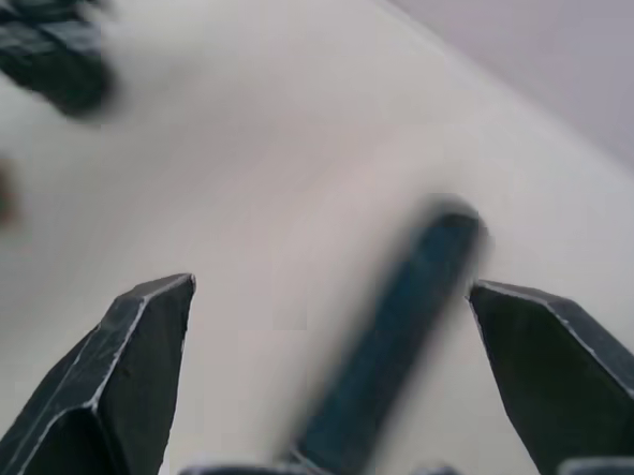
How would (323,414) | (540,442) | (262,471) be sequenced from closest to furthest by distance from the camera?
(262,471)
(540,442)
(323,414)

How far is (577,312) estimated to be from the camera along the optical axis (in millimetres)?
74

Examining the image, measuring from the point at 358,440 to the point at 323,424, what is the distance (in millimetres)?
17

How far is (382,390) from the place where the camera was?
18.9cm

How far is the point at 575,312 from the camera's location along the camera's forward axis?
74 millimetres

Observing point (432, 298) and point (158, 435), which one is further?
point (432, 298)

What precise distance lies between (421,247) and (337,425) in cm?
9.3

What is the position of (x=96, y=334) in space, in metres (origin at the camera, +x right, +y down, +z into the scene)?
(-0.035, 0.015, 0.066)

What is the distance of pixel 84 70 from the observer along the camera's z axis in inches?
9.36

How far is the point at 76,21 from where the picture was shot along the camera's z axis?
0.720 ft

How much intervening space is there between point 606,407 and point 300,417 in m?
0.148

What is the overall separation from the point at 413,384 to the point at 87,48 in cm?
24.7

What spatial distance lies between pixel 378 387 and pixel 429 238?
0.076 metres

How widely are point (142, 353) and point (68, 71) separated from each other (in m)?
0.228

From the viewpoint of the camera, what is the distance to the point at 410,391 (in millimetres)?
188

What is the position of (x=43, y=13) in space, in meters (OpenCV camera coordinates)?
(-0.139, -0.114, 0.209)

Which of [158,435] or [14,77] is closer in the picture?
[158,435]

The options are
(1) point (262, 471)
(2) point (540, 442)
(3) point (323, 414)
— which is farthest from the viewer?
(3) point (323, 414)

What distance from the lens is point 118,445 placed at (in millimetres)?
60

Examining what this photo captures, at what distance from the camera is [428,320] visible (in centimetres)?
19.8

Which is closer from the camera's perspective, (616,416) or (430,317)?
(616,416)

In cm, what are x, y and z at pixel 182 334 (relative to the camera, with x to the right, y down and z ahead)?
(-3.0, 2.1, 9.3)

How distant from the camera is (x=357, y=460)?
0.591 ft
